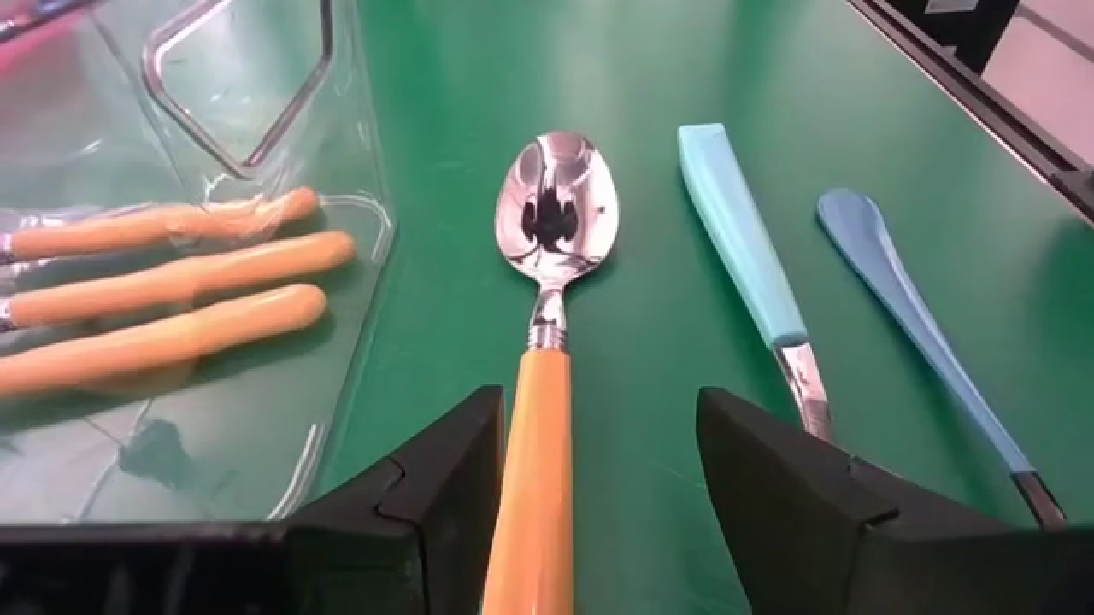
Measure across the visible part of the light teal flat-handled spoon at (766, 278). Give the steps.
Physical size: about 1.4 cm
Opposite edges: (737, 291), (784, 271)
Size in pixels = sqrt((784 - 737)^2 + (291 - 271)^2) = 51 px
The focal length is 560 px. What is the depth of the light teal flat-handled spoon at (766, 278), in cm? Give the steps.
Depth = focal length * physical size / size in pixels = 560 * 1.4 / 51 = 15.4 cm
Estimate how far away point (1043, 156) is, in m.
0.212
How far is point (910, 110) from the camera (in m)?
0.242
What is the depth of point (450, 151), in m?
0.237
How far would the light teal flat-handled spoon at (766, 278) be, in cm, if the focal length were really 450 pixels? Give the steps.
Depth = focal length * physical size / size in pixels = 450 * 1.4 / 51 = 12.4 cm
